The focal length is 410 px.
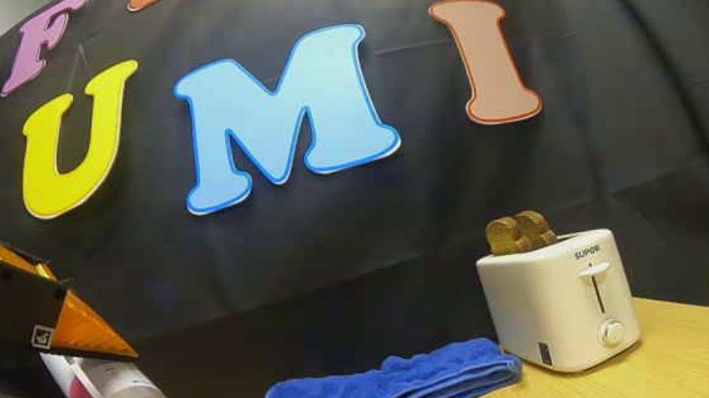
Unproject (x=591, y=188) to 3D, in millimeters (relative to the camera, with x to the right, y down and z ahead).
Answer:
(456, -34, 684)

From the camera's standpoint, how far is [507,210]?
2.248 ft

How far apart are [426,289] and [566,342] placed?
1.000 feet

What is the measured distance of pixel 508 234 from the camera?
1.662ft

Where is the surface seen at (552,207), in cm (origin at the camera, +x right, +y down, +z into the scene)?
(36.7, 1.2, 68.2)

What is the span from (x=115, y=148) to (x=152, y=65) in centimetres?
23.0

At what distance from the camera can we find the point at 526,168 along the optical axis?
702mm

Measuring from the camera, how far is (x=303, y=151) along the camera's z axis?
715mm

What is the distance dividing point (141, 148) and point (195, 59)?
242mm

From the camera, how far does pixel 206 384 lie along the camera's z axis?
628mm

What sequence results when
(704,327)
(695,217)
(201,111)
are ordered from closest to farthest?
(704,327) → (695,217) → (201,111)

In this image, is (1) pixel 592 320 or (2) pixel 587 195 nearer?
(1) pixel 592 320

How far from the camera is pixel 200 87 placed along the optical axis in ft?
2.49

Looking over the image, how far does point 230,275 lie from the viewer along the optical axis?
667 mm

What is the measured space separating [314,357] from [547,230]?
0.45m

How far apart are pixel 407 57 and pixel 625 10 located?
473mm

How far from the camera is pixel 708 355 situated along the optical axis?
255 millimetres

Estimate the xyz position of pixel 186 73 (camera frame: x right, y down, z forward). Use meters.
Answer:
(-0.372, -0.310, 0.778)

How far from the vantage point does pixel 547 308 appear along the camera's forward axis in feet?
1.28

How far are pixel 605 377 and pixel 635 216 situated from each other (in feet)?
1.39

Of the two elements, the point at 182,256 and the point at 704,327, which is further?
the point at 182,256

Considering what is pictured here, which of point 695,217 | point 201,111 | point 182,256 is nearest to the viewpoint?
point 695,217

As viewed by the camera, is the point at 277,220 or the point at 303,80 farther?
the point at 303,80
